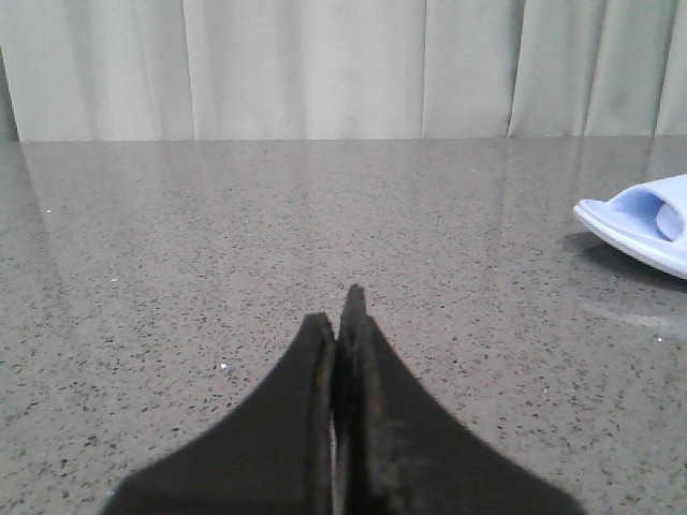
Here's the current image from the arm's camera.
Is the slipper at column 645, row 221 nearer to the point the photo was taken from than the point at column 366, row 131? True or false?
true

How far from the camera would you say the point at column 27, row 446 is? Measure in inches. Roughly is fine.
Roughly 9 inches.

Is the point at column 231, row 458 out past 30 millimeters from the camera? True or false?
true

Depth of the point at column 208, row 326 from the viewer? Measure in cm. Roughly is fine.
30 centimeters or so.

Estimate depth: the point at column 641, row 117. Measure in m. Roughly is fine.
Somewhere near 0.72 meters.

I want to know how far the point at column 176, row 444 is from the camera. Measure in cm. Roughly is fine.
About 22 centimeters.

